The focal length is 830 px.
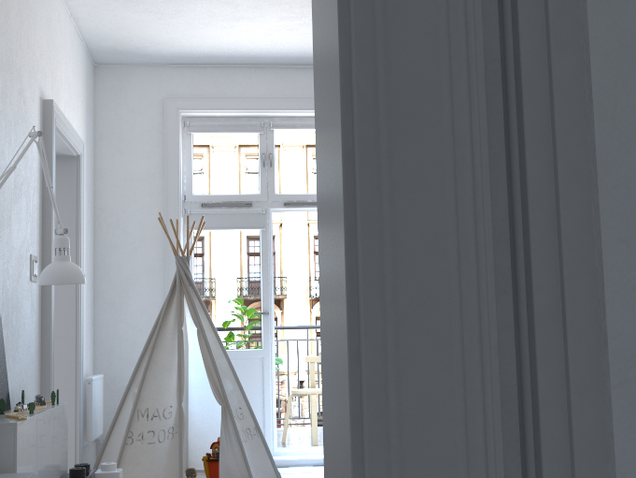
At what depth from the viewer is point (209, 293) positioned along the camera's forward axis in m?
6.05

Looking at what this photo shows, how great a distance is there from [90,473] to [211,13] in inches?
113

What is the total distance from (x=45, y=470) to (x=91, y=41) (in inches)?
125

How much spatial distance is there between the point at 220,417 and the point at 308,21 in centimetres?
265

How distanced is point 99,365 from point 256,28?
2.55m

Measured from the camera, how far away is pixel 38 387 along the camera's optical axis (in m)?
4.09

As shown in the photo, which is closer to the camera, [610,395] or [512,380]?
[610,395]

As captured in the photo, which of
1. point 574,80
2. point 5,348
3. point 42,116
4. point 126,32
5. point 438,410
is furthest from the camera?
point 126,32

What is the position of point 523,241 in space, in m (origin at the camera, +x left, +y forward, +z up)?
(-0.17, 0.70, 0.00)

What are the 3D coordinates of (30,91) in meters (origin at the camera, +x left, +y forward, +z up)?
(1.40, 4.01, 0.72)

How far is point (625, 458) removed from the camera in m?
0.65

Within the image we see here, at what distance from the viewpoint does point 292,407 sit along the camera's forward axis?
91.5ft

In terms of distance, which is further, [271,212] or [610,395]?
[271,212]

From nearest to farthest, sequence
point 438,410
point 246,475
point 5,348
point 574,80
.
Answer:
1. point 438,410
2. point 574,80
3. point 5,348
4. point 246,475

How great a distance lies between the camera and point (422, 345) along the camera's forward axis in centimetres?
65

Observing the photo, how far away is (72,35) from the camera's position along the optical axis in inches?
204

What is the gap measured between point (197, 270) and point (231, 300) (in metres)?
0.33

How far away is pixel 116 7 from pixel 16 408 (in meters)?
2.70

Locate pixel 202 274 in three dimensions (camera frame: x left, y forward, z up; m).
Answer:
(0.85, 6.06, -0.26)

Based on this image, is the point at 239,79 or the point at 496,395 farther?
the point at 239,79

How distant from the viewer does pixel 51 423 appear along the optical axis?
3.55m

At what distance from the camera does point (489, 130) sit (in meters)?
0.74

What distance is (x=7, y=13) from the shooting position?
362cm
